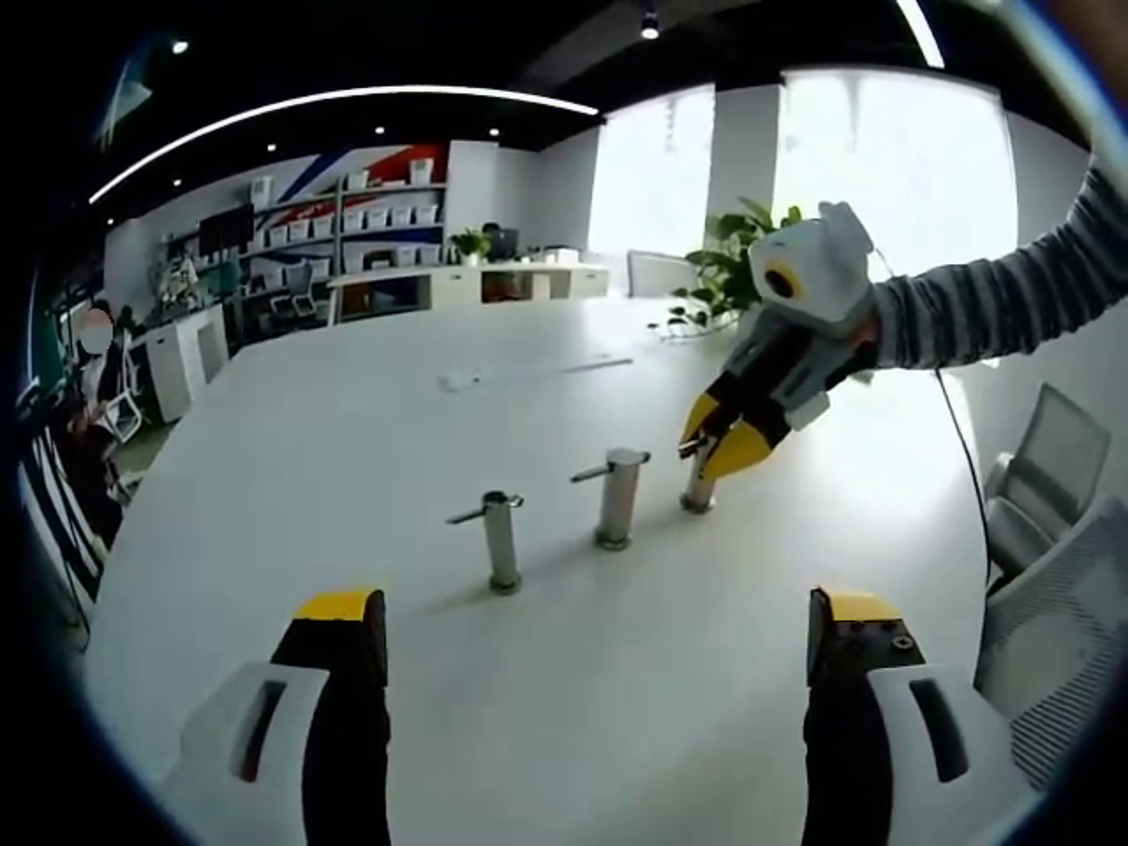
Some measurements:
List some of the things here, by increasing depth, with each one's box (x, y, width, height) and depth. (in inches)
1. green potted plant: [666, 197, 136, 133], 29.9 in
2. gray mesh office chair: [627, 250, 71, 48], 65.5 in
3. green potted plant: [451, 229, 39, 37], 114.0 in
4. white storage bin: [312, 215, 21, 23], 130.6 in
5. white storage bin: [310, 257, 21, 25], 135.9 in
6. white storage bin: [365, 208, 25, 21], 143.8 in
7. white storage bin: [409, 159, 25, 26], 147.5 in
8. white storage bin: [418, 245, 24, 21], 170.1 in

